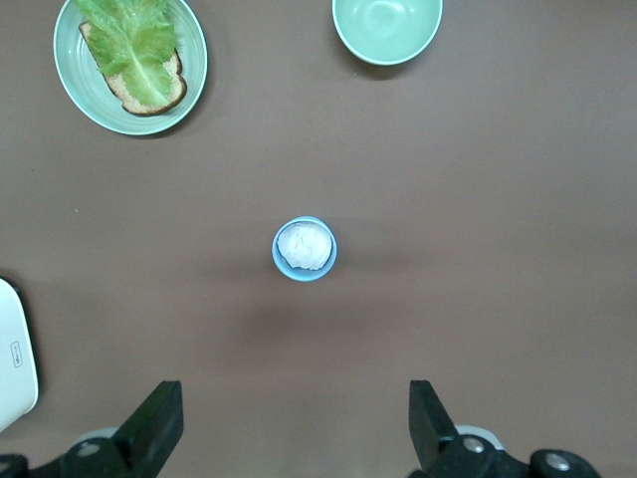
Input: quick q: the mint bowl located at 387,29 under 83 cm from the cam? Answer yes or no.
Output: Yes.
Input: The spot at pixel 555,443 or the spot at pixel 165,115: which one is farther away from the camera?
Output: The spot at pixel 555,443.
Input: Is the gap between the camera and the spot at pixel 206,275 smaller than 90 cm? Answer yes or no.
Output: Yes.
Input: How much distance separates the camera from the spot at pixel 604,270?
Output: Roughly 58.9 cm.
Input: distance camera the spot at pixel 509,319
Output: Roughly 60.3 cm.
Input: How far does the spot at pixel 22,230 lie from the point of view of this shot?
Output: Roughly 56.9 cm.
Input: Is the spot at pixel 56,411 less than 100 cm out from the lens? Answer yes or no.
Output: Yes.
